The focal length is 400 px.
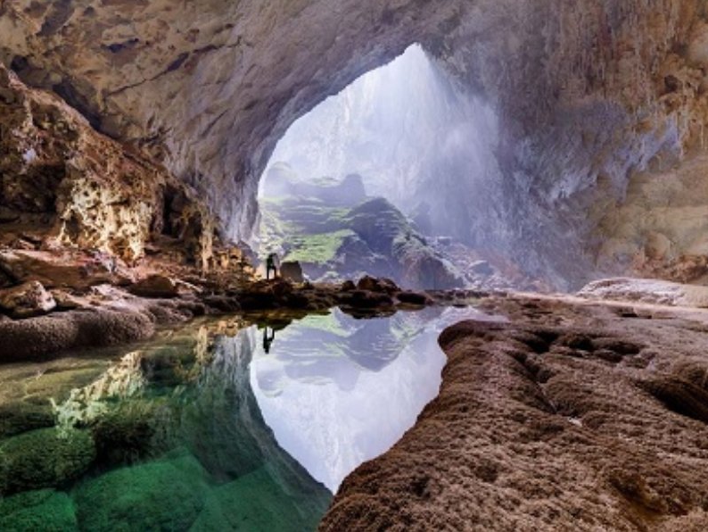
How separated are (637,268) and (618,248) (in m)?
2.11

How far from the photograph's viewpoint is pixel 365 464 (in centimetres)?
226

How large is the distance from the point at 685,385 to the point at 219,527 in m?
3.87

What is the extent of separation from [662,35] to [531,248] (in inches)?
774

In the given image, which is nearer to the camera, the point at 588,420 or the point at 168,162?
the point at 588,420

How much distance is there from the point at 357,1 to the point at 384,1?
82.9 inches

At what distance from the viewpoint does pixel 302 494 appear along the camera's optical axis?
109 inches

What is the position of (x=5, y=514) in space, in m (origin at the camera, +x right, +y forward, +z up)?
(-1.90, 2.16, -1.35)

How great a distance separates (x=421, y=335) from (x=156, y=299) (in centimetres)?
617

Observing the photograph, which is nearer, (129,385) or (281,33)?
(129,385)

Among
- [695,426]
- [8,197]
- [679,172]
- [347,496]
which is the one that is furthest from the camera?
[679,172]

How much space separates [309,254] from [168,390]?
53.4 meters

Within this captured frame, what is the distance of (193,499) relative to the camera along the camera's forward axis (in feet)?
8.13

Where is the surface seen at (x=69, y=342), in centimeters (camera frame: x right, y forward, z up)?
(-459, 641, -123)

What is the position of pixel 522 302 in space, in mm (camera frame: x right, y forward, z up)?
(5910, 13846, -1265)

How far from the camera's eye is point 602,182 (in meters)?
26.1

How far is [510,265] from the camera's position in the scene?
43399mm

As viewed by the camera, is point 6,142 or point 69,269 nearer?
point 69,269

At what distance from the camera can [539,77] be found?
86.7ft

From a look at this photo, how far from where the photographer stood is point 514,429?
2.51 metres

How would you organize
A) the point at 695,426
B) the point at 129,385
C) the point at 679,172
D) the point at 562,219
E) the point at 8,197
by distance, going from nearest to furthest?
the point at 695,426 → the point at 129,385 → the point at 8,197 → the point at 679,172 → the point at 562,219

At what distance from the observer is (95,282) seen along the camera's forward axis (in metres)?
9.15

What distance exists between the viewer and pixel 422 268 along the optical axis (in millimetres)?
50637
